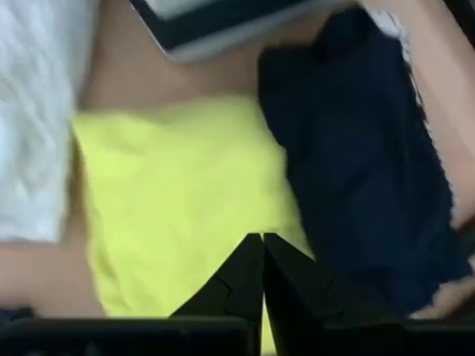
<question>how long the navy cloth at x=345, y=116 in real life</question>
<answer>0.208 m</answer>
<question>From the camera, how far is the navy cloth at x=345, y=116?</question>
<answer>0.230 m</answer>
